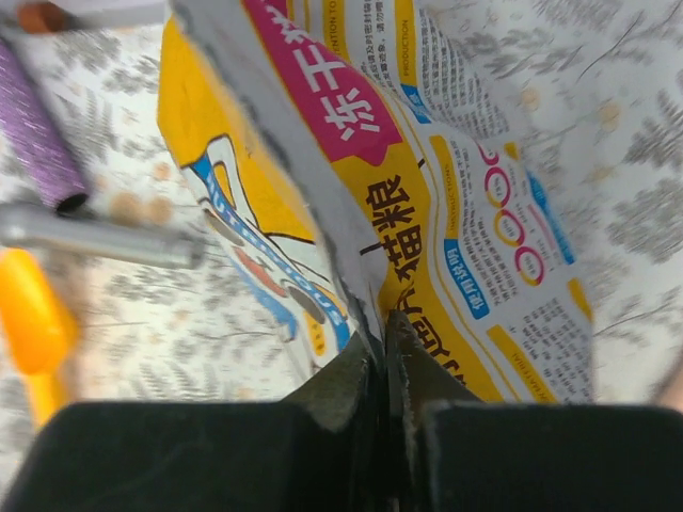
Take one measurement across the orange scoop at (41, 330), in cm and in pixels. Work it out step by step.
Real size ≈ 6.4 cm
Edge pixels: (7, 344), (73, 319)
Apparent size = √((73 - 7)² + (344 - 319)²) = 71 px
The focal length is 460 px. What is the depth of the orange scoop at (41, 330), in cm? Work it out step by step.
Distance from the camera = focal length · real size / apparent size = 460 · 6.4 / 71 = 41.5 cm
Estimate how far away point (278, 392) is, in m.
0.412
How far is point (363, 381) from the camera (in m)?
0.087
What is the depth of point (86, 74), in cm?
45.9
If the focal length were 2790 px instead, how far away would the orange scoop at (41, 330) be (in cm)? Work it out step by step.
Distance from the camera = focal length · real size / apparent size = 2790 · 6.4 / 71 = 251.5 cm
